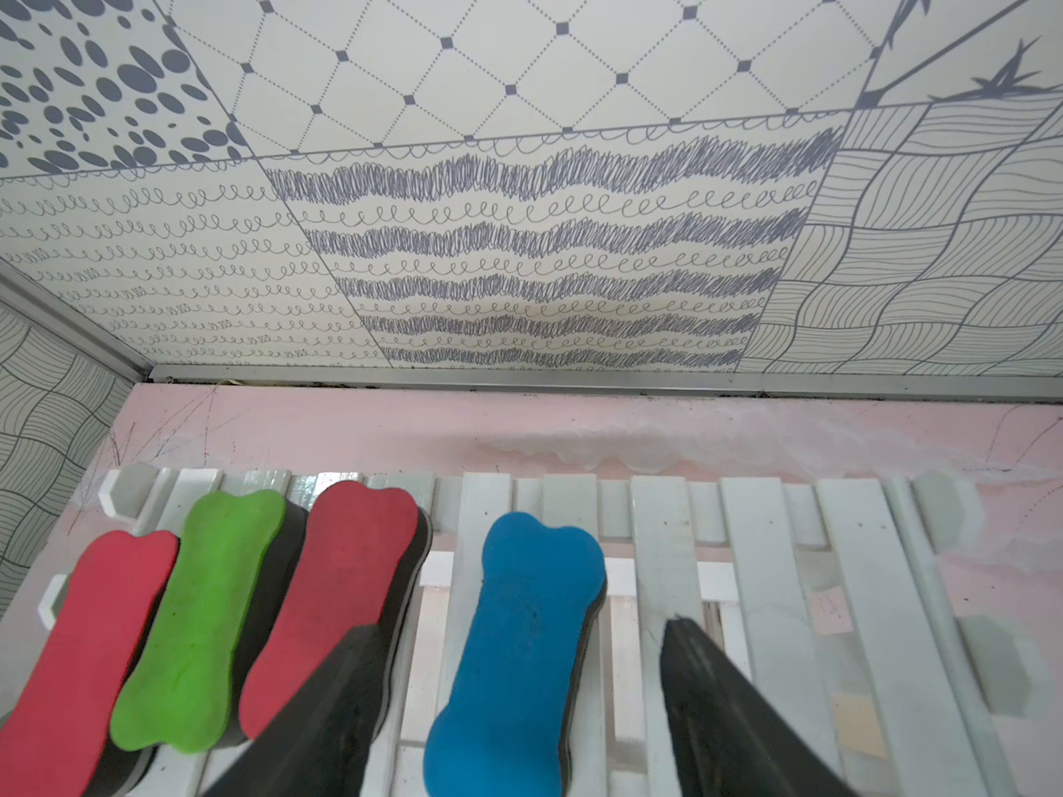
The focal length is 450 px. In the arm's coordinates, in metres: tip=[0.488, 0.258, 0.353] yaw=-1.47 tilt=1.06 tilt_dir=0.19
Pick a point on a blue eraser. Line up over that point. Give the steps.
Blue eraser: at (498, 734)
Going straight down, the gripper lands at: (534, 658)
Gap right in the picture ≈ -0.010 m
Gap up in the picture ≈ -0.016 m
Picture right, in the arm's axes = (cos(yaw), sin(yaw)) = (cos(-1.47), sin(-1.47)) = (0.101, -0.995)
Picture up, in the arm's axes = (-sin(yaw), cos(yaw)) = (0.995, 0.101)
Move = gap right × picture right + gap up × picture up = -0.010 × (0.101, -0.995) + (-0.016) × (0.995, 0.101) = (-0.017, 0.008) m
Goal = tip + move = (0.488, 0.258) + (-0.017, 0.008) = (0.471, 0.266) m
Length of the move = √((-0.017)² + 0.008²) = 0.019 m
Lined up before the move (within 0.02 m)? 0.019 < 0.02, so yes
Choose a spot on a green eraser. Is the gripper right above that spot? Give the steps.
Green eraser: at (241, 535)
Going straight down, the gripper lands at: (534, 658)
Gap right in the picture ≈ -0.098 m
Gap up in the picture ≈ 0.033 m
Picture right, in the arm's axes = (cos(yaw), sin(yaw)) = (cos(-1.47), sin(-1.47)) = (0.101, -0.995)
Picture up, in the arm's axes = (-sin(yaw), cos(yaw)) = (0.995, 0.101)
Move = gap right × picture right + gap up × picture up = -0.098 × (0.101, -0.995) + 0.033 × (0.995, 0.101) = (0.023, 0.101) m
Goal = tip + move = (0.488, 0.258) + (0.023, 0.101) = (0.511, 0.359) m
Length of the move = √(0.023² + 0.101²) = 0.104 m
Lined up (within 0.02 m)? 0.104 ≥ 0.02, so no
